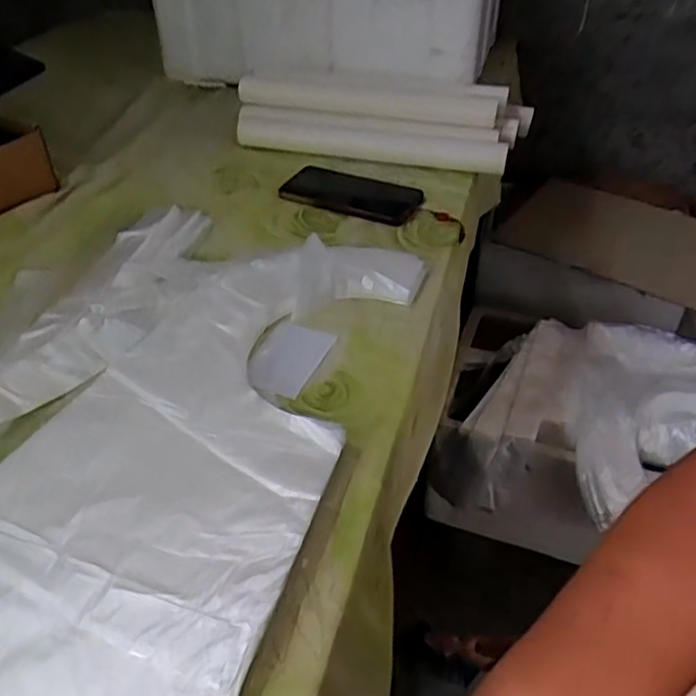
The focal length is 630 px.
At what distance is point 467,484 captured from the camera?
3.366 feet

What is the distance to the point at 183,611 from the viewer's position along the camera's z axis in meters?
0.363

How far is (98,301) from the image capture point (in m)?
0.592

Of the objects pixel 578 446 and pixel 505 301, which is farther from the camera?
pixel 505 301

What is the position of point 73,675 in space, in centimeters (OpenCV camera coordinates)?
(-14.9, 17.8, 34.2)

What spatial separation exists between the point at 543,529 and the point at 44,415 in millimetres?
831

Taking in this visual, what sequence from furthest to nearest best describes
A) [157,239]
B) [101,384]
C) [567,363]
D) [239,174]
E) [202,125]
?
[567,363], [202,125], [239,174], [157,239], [101,384]

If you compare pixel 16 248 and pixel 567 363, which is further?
pixel 567 363

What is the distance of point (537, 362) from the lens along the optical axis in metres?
1.081

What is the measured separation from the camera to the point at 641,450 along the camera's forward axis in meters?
0.963

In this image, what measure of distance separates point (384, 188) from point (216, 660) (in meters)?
0.602

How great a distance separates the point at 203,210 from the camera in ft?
2.486

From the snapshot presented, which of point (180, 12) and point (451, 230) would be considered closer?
point (451, 230)

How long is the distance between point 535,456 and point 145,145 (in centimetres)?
73.1

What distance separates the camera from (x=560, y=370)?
106.6 centimetres

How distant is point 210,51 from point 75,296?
1.909ft

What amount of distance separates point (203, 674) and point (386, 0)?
87.2 cm

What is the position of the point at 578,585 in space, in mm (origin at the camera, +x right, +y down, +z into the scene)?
(112, 116, 307)

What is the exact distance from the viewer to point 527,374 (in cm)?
105.6

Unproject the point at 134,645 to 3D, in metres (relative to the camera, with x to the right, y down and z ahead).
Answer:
(-0.119, 0.166, 0.352)

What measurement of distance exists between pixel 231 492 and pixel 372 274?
275 mm

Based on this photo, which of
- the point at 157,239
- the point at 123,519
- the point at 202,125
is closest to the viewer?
the point at 123,519

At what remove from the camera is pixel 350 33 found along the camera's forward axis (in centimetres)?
95.6
